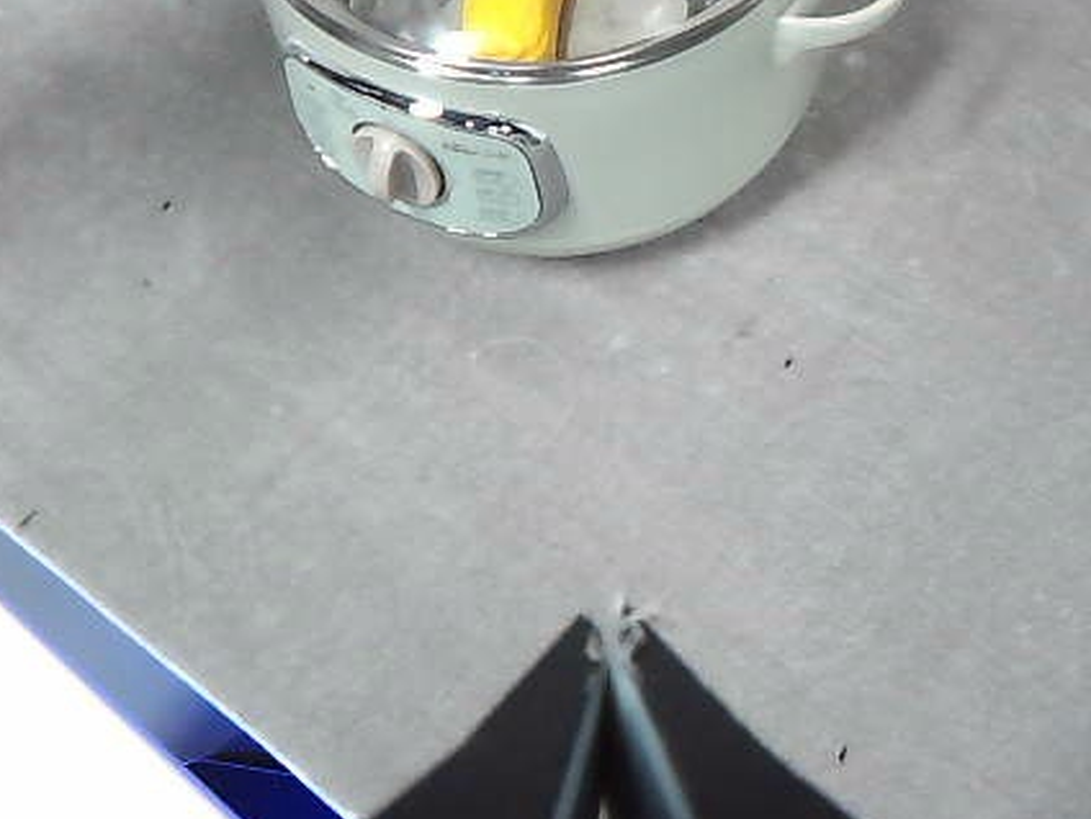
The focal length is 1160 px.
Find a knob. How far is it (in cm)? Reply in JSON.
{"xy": [402, 176], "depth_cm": 45.4}
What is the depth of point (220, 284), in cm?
53.1
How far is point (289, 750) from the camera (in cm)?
44.9
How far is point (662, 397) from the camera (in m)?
0.501
